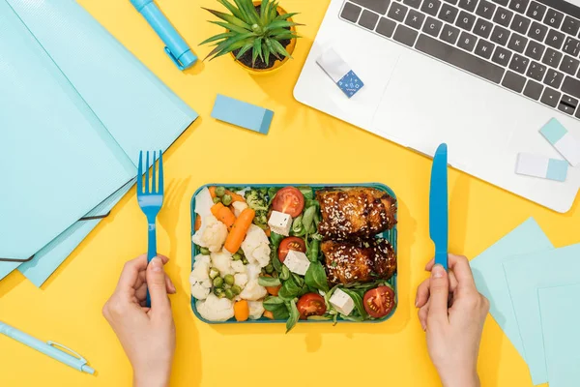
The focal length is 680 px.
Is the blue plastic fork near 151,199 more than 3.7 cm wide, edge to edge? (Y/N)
N

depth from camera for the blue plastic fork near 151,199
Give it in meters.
about 0.679 m

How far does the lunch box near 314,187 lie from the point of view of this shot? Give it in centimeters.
about 68.9 cm

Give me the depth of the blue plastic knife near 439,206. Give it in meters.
about 0.671 m

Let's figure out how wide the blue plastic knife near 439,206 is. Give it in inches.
about 0.7 in

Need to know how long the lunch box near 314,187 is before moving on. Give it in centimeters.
about 20.7 cm

